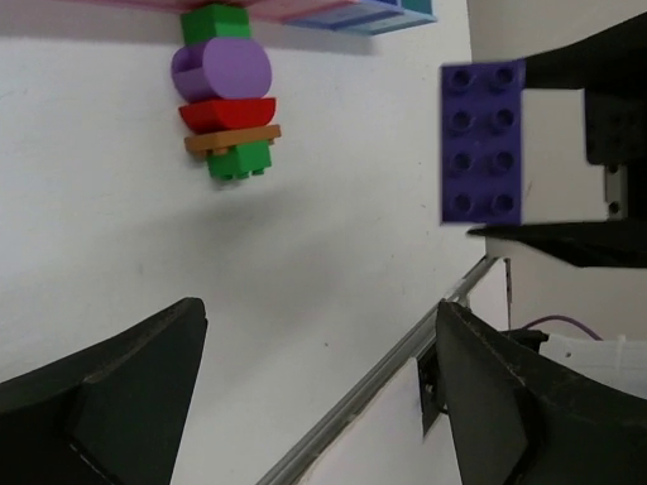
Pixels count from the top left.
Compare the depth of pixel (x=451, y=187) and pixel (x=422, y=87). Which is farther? Pixel (x=422, y=87) is deeper.
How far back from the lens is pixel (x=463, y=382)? About 115mm.
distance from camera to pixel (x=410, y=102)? Roughly 604mm.
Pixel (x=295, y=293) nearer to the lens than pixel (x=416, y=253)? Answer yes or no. yes
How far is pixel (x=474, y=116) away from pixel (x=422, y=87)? The distance is about 470mm.
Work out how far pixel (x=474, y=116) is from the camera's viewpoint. 193mm or so.
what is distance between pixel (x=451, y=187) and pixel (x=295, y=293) Roughly 258mm in a straight line.
